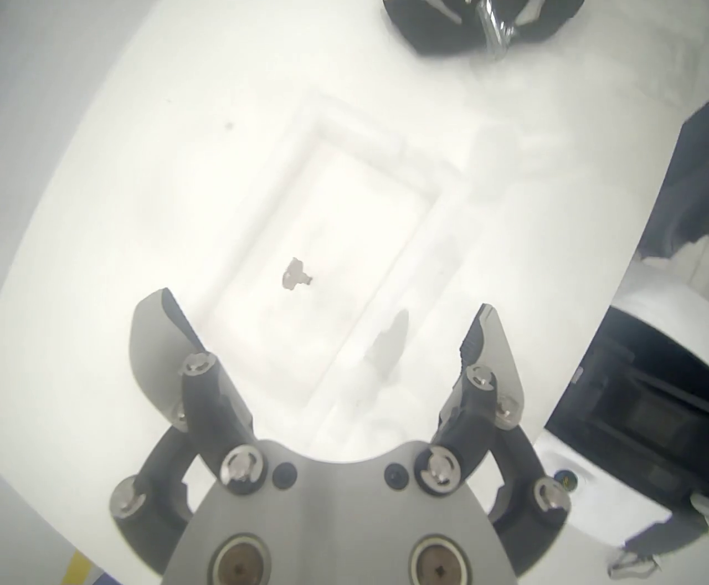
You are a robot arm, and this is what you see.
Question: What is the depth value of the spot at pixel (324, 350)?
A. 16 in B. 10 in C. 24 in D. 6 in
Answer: B

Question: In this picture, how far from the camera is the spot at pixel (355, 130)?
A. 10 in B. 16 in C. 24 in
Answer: A

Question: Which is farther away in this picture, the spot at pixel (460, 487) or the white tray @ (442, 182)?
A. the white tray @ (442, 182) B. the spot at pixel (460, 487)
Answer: A

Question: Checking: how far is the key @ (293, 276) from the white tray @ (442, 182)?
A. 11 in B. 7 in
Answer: B

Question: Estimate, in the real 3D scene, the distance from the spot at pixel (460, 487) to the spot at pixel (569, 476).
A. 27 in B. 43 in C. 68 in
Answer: A

